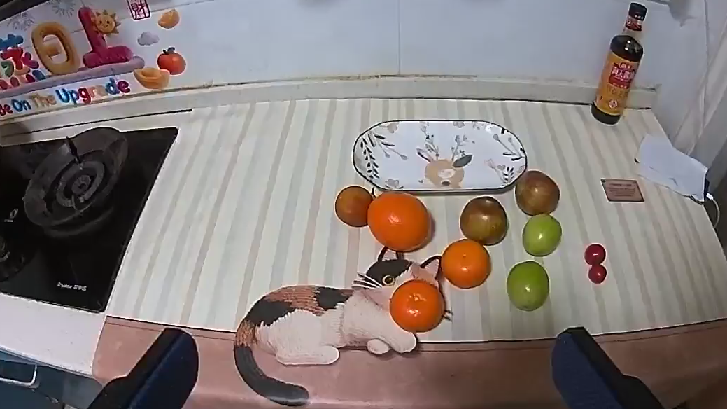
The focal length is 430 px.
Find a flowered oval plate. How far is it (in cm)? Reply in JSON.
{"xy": [419, 157], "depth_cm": 68.1}
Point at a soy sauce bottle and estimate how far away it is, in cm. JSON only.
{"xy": [625, 52], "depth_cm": 61.4}
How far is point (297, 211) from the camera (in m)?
0.631
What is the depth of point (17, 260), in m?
0.581
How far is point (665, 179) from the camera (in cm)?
62.5
